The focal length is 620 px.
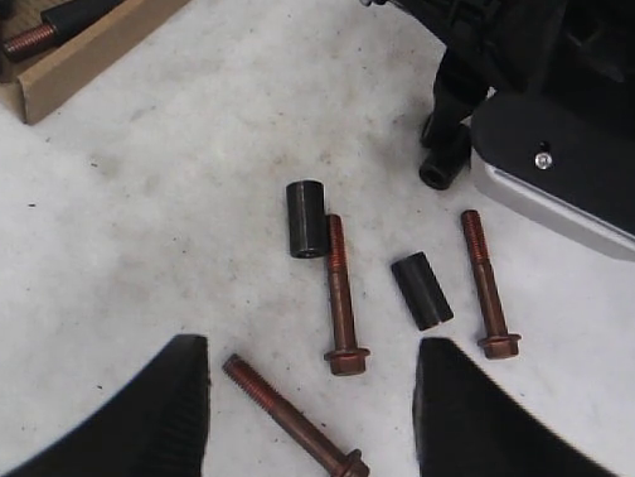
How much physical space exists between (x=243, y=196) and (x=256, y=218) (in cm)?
1.2

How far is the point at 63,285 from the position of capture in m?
0.257

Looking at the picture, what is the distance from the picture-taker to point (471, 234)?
312mm

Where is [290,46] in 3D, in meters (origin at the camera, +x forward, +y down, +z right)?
(0.320, -0.101, -0.014)

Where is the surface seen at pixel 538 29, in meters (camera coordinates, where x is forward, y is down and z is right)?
(0.219, -0.074, 0.078)

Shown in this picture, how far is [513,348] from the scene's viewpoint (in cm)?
29.4

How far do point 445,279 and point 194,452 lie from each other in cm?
21.7

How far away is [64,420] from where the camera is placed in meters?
0.244

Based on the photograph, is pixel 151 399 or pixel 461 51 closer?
pixel 151 399

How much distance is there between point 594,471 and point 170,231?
0.223m

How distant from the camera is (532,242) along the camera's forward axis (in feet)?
1.083

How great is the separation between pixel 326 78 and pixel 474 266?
0.122 m

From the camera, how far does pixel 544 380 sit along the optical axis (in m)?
0.310

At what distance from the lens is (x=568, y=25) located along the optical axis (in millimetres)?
208

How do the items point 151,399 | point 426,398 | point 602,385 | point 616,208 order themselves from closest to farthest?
point 151,399 → point 426,398 → point 616,208 → point 602,385

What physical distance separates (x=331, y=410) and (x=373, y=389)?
2.2 cm

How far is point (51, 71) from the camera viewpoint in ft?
0.785

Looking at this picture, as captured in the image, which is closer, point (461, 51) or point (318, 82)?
point (461, 51)

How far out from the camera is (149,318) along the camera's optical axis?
263 millimetres

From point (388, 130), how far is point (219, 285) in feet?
0.398

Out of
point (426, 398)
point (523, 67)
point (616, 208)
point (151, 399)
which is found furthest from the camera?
point (523, 67)

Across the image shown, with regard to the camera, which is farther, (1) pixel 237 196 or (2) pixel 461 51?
(1) pixel 237 196

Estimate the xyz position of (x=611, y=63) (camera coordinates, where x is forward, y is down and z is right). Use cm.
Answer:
(20.8, -5.8, 9.8)
